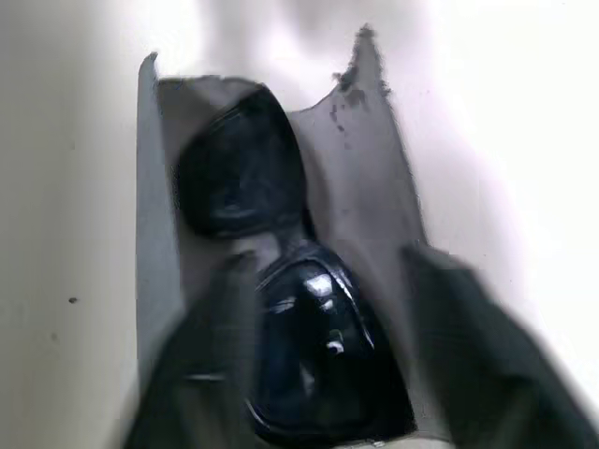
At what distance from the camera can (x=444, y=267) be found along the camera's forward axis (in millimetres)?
77

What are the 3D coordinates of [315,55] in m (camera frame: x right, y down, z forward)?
(0.012, -0.088, 0.192)

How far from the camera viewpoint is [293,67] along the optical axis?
0.187 m

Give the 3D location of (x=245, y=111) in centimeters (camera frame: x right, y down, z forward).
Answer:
(-1.6, -3.8, 12.5)

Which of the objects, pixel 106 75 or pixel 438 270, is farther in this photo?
pixel 106 75

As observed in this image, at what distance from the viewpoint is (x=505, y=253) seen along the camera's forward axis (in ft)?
0.535

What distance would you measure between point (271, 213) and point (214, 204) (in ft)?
0.059

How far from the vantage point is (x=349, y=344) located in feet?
0.322

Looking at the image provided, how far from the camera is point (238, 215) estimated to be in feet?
0.367

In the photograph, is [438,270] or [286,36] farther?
[286,36]

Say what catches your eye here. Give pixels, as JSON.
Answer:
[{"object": "glasses", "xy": [314, 365]}]

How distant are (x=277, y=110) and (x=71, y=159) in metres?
0.089

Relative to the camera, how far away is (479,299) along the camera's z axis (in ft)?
0.223

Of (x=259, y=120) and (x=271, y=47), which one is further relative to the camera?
(x=271, y=47)

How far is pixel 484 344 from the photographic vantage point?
0.062 metres

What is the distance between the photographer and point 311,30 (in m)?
0.198

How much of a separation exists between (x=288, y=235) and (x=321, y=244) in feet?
0.038

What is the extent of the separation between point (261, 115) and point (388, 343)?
8.4 centimetres
